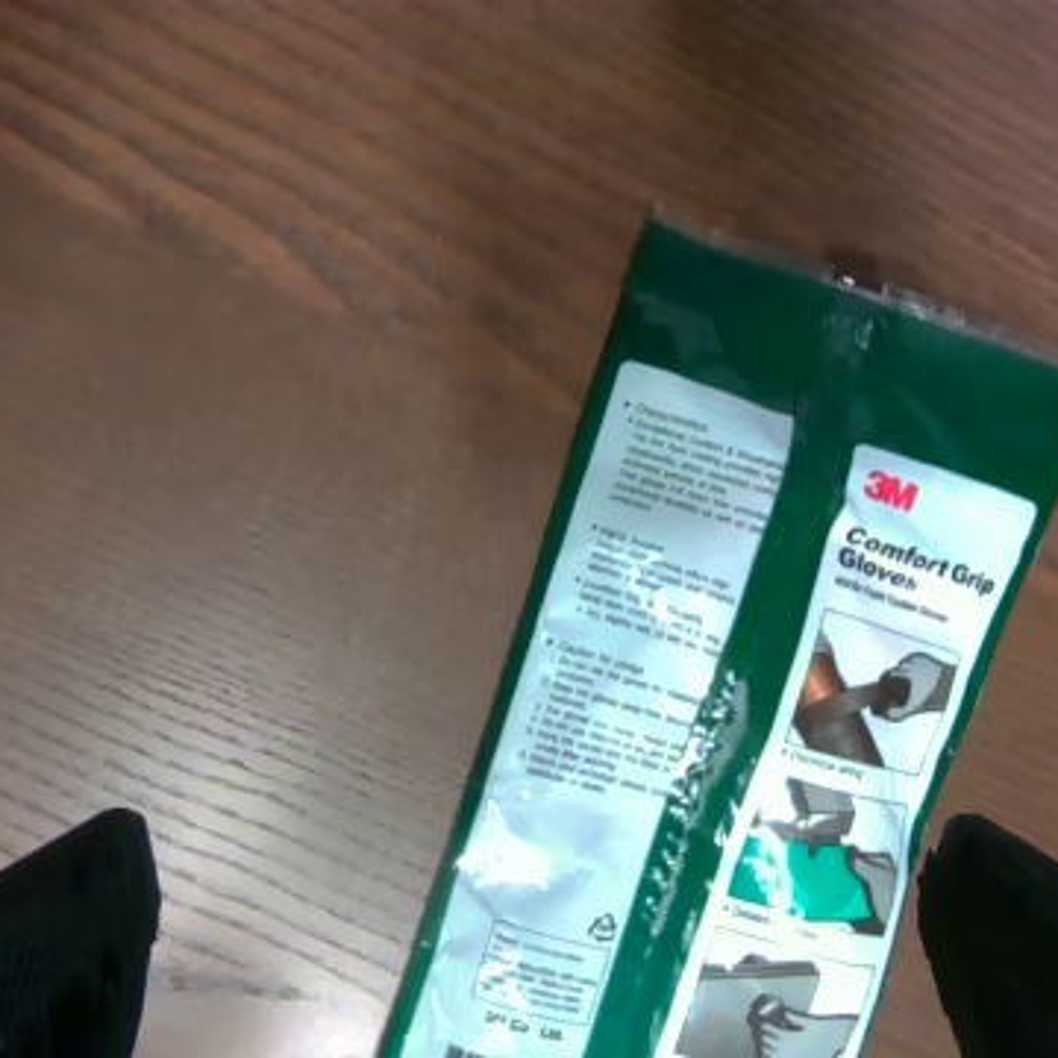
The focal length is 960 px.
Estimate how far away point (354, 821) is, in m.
0.269
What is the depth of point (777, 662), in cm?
26.2
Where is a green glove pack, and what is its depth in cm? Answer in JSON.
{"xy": [824, 451], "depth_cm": 26.3}
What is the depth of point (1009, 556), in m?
0.274
